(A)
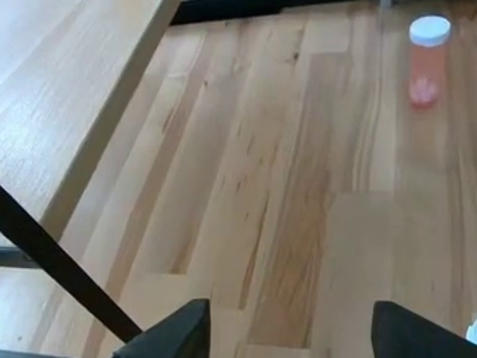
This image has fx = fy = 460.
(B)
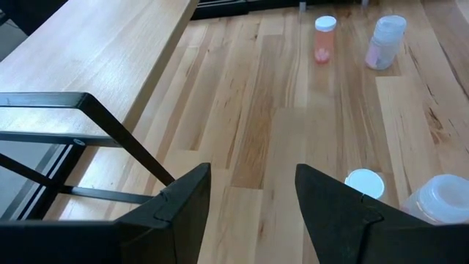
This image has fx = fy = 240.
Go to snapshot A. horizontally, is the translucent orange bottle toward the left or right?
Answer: right
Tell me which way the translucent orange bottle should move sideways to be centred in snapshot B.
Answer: left
